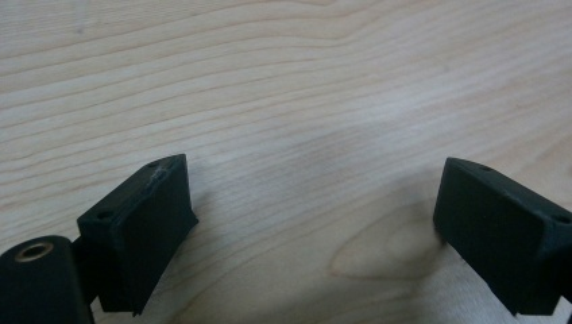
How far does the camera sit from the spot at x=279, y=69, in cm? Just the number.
12.7

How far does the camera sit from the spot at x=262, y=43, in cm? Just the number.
13.4

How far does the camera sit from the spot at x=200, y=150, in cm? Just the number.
11.0

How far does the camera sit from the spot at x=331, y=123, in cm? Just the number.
11.5

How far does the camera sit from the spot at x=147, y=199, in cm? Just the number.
6.8

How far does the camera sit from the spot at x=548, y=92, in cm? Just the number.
12.3

